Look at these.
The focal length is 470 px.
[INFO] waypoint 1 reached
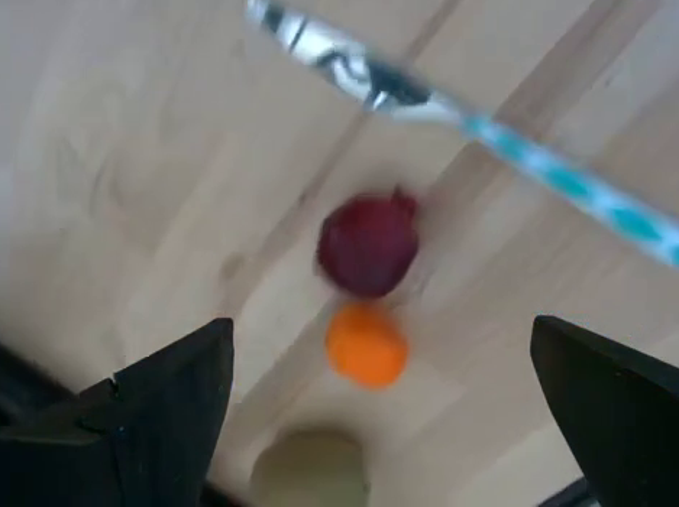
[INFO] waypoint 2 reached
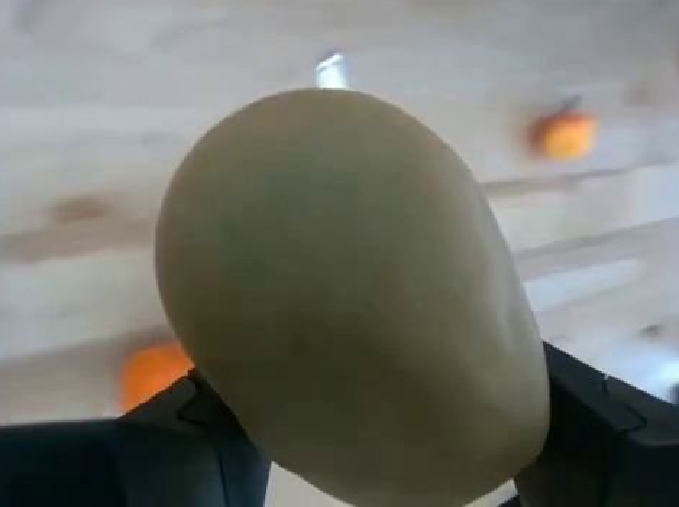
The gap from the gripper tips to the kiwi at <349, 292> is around 5.4 cm.
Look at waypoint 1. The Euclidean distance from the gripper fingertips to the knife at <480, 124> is 14.2 cm.
